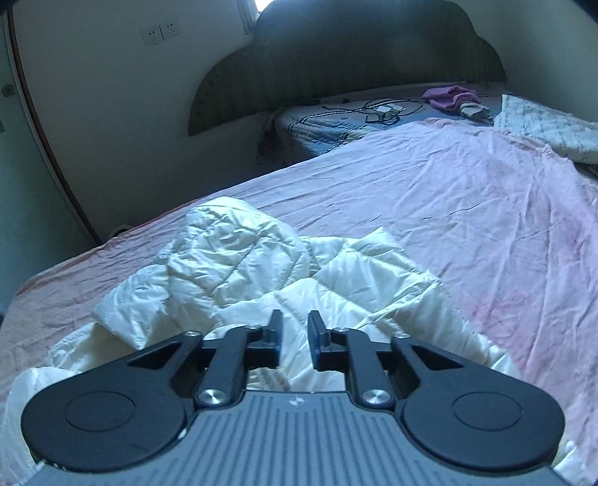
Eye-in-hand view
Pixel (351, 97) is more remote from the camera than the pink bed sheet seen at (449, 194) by 74.4 centimetres.
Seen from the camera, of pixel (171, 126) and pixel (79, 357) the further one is pixel (171, 126).
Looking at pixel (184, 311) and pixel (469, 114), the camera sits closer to pixel (184, 311).
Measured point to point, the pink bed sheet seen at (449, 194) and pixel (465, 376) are 39.4 centimetres apart.
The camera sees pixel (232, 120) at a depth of 115.5 centimetres.
